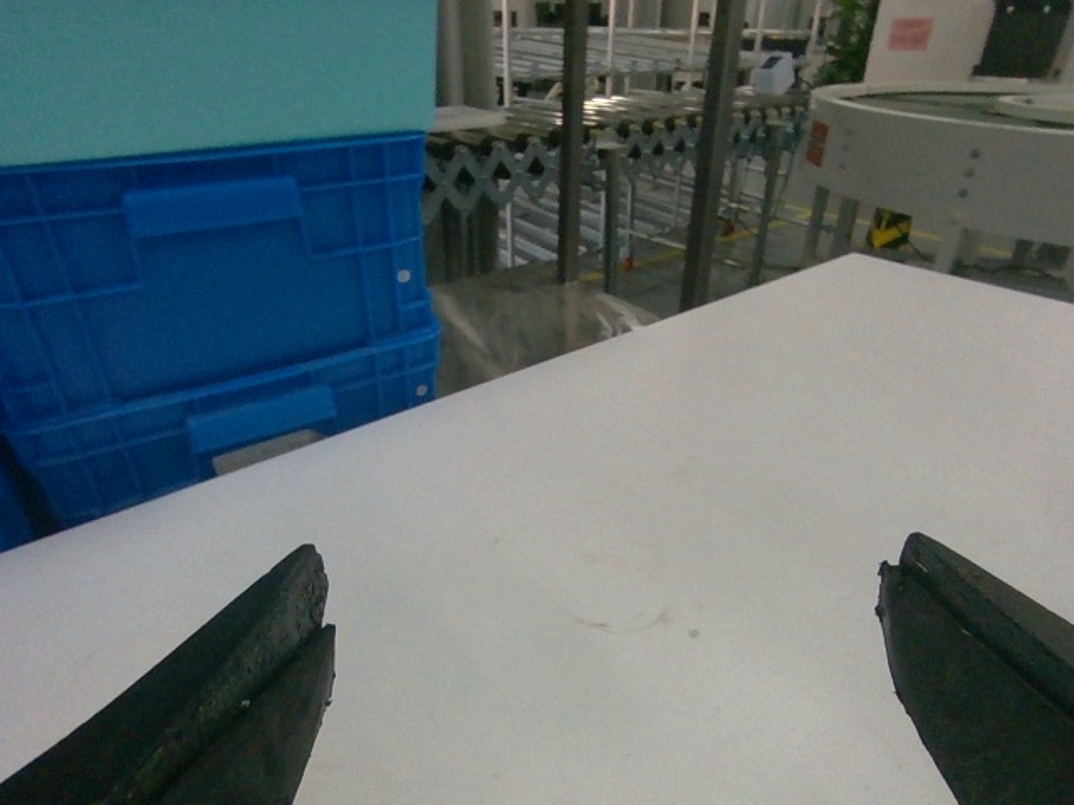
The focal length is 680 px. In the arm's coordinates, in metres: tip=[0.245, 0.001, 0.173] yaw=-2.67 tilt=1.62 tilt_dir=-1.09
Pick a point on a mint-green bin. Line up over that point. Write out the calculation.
Mint-green bin: pixel (220, 76)
Where the gripper would land: below the picture
Error right in the picture ≈ -0.209 m
Error up in the picture ≈ 0.378 m
Picture right, in the arm's axes = (cos(yaw), sin(yaw)) = (cos(-2.67), sin(-2.67)) = (-0.891, -0.454)
Picture up, in the arm's axes = (-sin(yaw), cos(yaw)) = (0.454, -0.891)
Move = error right × picture right + error up × picture up = -0.209 × (-0.891, -0.454) + 0.378 × (0.454, -0.891) = (0.358, -0.242) m
Goal = tip + move = (0.245, 0.001) + (0.358, -0.242) = (0.603, -0.241) m
Length of the move = √(0.358² + (-0.242)²) = 0.432 m
Lined up to begin with (within 0.02 m)? 0.432 ≥ 0.02, so no
